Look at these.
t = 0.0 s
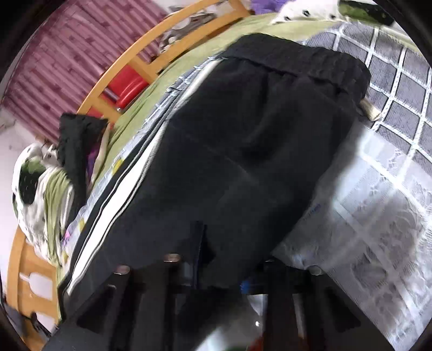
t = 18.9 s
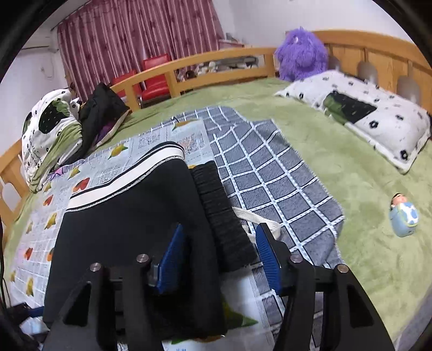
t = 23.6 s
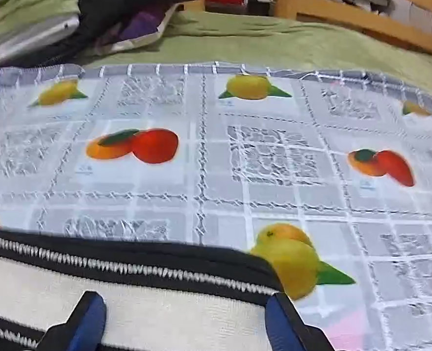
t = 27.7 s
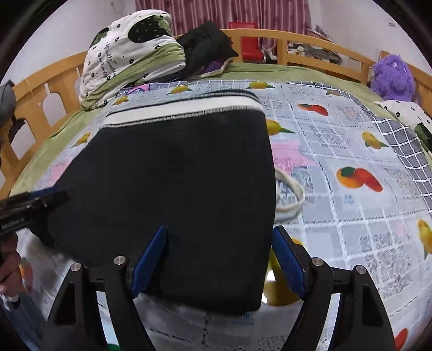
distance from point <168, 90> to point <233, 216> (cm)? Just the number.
52.0

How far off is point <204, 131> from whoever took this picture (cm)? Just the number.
17.2

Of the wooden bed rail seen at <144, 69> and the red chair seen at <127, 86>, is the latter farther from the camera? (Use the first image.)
Yes

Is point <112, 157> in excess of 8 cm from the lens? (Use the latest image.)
Yes

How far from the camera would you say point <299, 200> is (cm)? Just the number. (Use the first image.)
8.7

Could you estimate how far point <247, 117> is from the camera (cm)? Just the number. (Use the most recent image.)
17.0

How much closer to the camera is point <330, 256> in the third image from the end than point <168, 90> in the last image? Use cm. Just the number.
32.5

